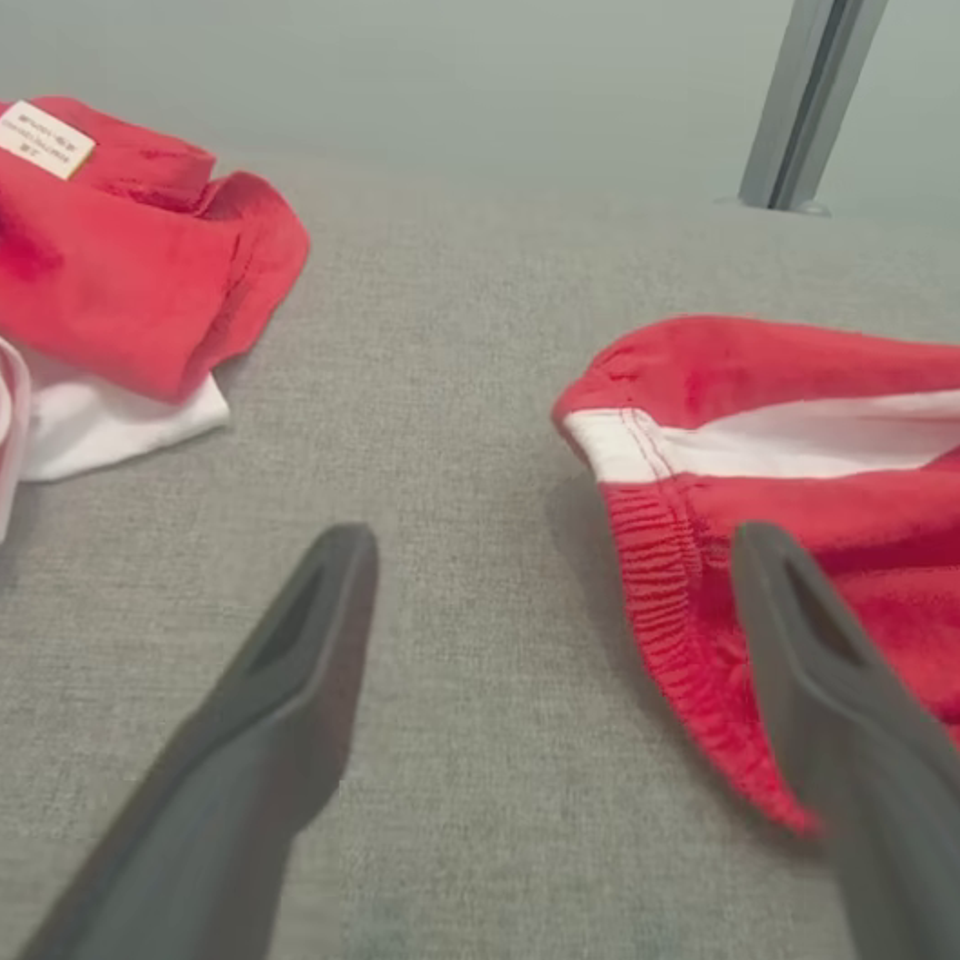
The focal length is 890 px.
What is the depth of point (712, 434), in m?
0.21
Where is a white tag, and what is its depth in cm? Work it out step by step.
Location: (28, 131)
Edge pixels: (1, 118), (83, 159)
Size in the image = √((83 - 1)² + (159 - 118)²) = 92 px
Physical size ≈ 2.7 cm
Depth = focal length × physical size / size in the image = 890 × 2.7 / 92 = 26.1 cm
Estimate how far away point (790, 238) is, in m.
0.39
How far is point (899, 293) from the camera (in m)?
0.36
